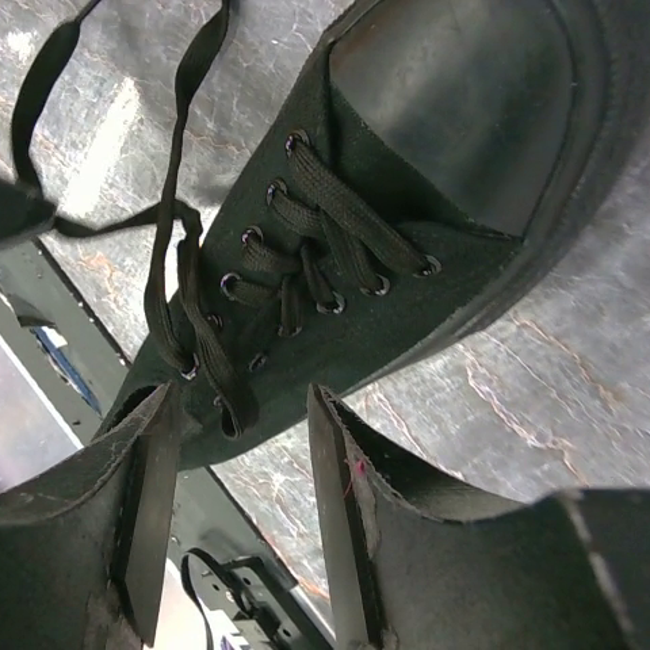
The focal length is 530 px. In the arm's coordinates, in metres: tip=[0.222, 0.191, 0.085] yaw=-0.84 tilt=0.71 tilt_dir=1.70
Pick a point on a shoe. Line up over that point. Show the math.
Shoe: pixel (438, 156)
Going straight down, the gripper lands at: (307, 347)
Error right in the picture ≈ 0.035 m
Error up in the picture ≈ 0.065 m
Picture right, in the arm's axes = (cos(yaw), sin(yaw)) = (cos(-0.84), sin(-0.84)) = (0.667, -0.745)
Picture up, in the arm's axes = (-sin(yaw), cos(yaw)) = (0.745, 0.667)
Move = error right × picture right + error up × picture up = 0.035 × (0.667, -0.745) + 0.065 × (0.745, 0.667) = (0.072, 0.017) m
Target = tip + move = (0.222, 0.191) + (0.072, 0.017) = (0.294, 0.208) m
Length of the move = √(0.072² + 0.017²) = 0.074 m
Lined up before moving (within 0.02 m)? 0.074 ≥ 0.02, so no
